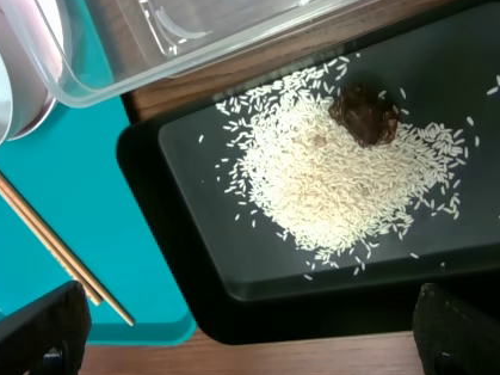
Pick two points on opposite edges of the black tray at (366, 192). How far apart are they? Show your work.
Physical size ~ 19.1 cm
Edge pixels: (339, 45), (392, 329)
Size in pixels = sqrt((392 - 339)**2 + (329 - 45)**2) = 289 px
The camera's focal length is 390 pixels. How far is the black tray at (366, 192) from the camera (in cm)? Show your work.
Depth = focal length * physical size / size in pixels = 390 * 19.1 / 289 = 25.8 cm
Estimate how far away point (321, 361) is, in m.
0.33
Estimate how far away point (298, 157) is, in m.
0.27
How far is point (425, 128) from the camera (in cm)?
24.1
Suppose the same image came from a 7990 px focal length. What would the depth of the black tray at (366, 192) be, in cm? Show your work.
Depth = focal length * physical size / size in pixels = 7990 * 19.1 / 289 = 528.1 cm
